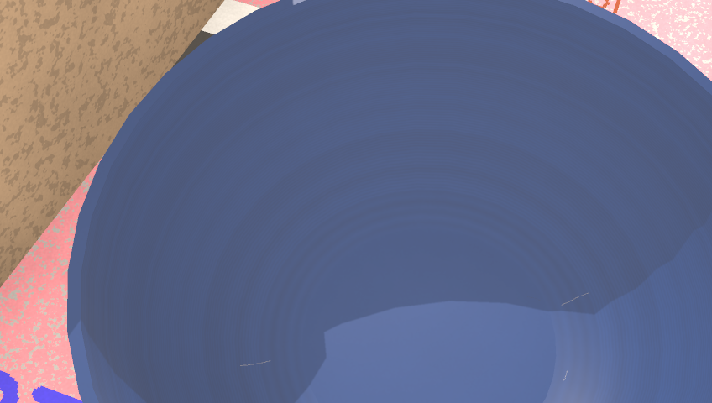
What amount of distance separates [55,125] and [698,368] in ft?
0.57

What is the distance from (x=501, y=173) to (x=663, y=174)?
1.76 inches

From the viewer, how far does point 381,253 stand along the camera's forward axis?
289mm

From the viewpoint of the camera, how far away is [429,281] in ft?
0.94

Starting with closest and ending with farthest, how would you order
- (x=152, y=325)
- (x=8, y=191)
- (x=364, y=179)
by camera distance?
(x=152, y=325) < (x=8, y=191) < (x=364, y=179)

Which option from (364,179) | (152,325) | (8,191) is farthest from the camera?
(364,179)

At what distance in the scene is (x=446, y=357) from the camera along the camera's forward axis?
275 millimetres

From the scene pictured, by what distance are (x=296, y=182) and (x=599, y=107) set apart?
0.08 metres

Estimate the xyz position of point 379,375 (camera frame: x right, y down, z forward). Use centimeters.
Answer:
(0.6, 4.5, 27.2)

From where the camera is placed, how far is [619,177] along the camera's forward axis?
278mm

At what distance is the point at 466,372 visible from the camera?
273mm

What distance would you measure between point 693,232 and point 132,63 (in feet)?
0.53

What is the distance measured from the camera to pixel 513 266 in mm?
287

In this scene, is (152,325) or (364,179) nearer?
(152,325)

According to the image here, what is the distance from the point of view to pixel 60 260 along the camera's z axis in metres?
0.29

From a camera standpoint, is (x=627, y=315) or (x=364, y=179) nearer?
(x=627, y=315)

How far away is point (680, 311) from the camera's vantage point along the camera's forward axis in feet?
0.86

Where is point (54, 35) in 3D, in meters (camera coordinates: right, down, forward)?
(-0.075, -0.041, 0.262)

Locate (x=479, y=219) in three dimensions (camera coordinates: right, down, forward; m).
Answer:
(0.034, 0.005, 0.293)

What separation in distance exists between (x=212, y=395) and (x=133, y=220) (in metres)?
0.05

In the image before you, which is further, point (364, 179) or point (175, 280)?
point (364, 179)

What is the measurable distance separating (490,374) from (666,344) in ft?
0.14

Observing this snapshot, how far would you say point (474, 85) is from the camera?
0.29 meters
